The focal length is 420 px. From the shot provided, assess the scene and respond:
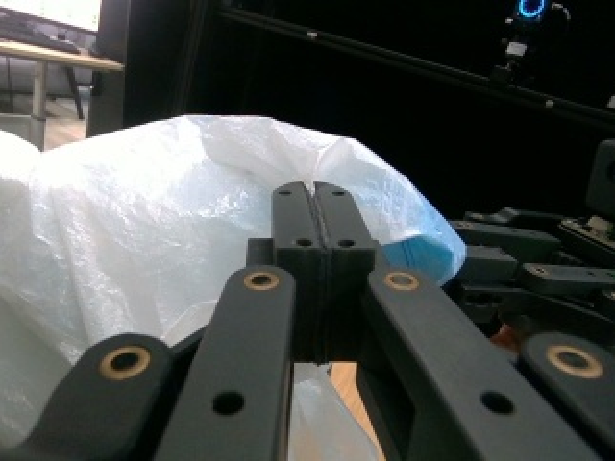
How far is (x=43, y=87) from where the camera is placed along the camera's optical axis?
174.7 cm

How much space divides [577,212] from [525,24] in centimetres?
47.4

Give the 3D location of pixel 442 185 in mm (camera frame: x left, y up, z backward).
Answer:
(-390, 131, -1230)

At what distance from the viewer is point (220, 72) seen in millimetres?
1596

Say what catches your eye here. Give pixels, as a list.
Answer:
- white film (125, 221)

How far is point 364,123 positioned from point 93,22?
127.2 cm

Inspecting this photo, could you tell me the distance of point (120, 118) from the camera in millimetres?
1882

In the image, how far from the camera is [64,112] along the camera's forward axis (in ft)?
11.311

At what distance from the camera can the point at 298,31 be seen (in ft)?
4.356

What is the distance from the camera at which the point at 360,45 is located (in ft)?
4.057

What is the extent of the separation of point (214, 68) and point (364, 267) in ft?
5.479

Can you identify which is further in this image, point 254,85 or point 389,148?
point 254,85

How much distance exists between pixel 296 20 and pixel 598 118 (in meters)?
0.950

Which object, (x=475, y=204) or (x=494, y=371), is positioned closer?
(x=494, y=371)

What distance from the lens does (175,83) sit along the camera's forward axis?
163.1cm

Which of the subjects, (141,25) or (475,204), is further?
(141,25)

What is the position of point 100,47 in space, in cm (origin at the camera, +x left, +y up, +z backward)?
(89.2, 79.4, -173.9)

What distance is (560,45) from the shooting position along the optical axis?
3.396 feet
